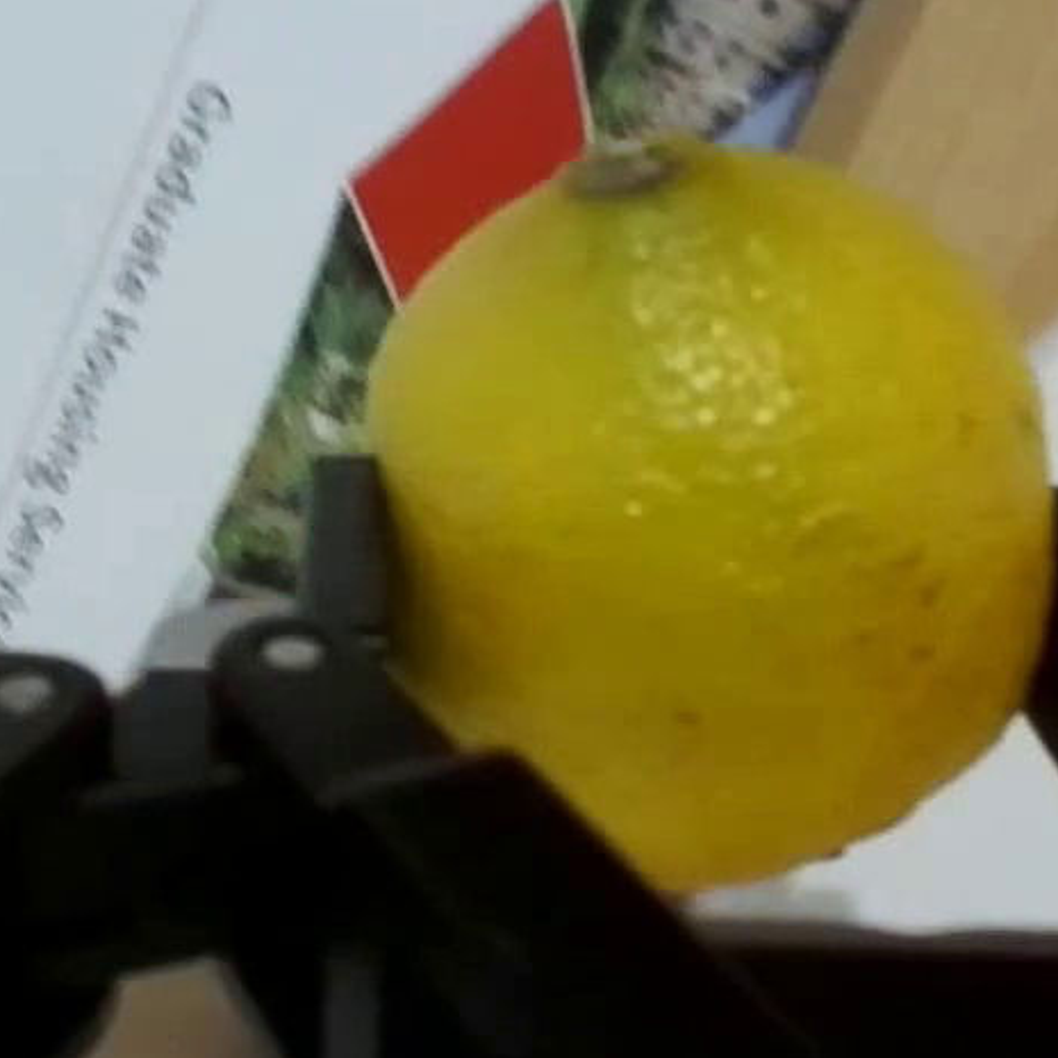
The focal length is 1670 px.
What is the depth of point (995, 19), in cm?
23.9
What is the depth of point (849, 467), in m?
0.140
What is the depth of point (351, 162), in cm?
24.6
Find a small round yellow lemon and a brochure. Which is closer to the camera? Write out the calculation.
Small round yellow lemon: pixel (706, 522), depth: about 13.9 cm
Brochure: pixel (253, 32), depth: about 23.5 cm
Depths: 13.9 < 23.5
Closer: small round yellow lemon
